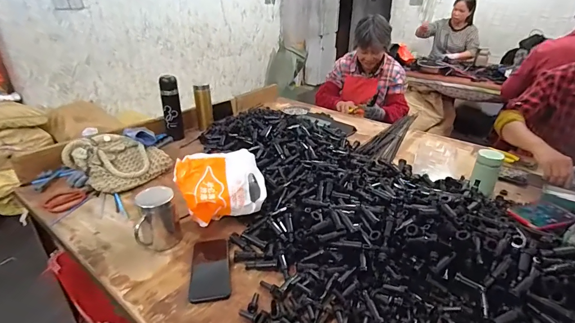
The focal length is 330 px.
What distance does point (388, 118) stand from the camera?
1.519m

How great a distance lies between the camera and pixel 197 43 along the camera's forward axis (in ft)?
8.914

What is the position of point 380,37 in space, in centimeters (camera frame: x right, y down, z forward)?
(41.4, -55.3, 145.7)

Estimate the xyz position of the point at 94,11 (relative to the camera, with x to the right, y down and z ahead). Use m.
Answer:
(-1.314, -1.023, 2.220)

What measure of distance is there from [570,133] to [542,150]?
0.273 metres

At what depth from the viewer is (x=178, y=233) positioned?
2.432 feet

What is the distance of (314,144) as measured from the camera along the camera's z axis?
40.28 inches

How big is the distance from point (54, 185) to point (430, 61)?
2.231 m

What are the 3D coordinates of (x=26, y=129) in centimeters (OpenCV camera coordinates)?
(-148.8, -18.1, 185.6)

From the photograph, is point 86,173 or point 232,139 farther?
point 232,139

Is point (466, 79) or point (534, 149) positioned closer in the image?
point (534, 149)

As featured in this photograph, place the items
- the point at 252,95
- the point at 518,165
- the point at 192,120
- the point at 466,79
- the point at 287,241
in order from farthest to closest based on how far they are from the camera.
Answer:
the point at 466,79 > the point at 252,95 > the point at 192,120 > the point at 518,165 > the point at 287,241

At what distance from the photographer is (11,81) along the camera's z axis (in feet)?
6.883

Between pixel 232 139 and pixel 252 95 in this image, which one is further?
pixel 252 95

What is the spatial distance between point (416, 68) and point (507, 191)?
5.101ft

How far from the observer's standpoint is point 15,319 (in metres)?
1.561

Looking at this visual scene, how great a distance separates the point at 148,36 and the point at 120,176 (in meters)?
1.915

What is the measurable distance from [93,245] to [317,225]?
494mm

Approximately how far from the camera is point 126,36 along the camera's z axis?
2376 mm

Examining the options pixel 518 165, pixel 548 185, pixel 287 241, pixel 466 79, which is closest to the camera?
pixel 287 241

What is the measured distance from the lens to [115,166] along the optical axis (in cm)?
94.9

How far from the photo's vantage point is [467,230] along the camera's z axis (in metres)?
0.642

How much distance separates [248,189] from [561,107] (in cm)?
104.2
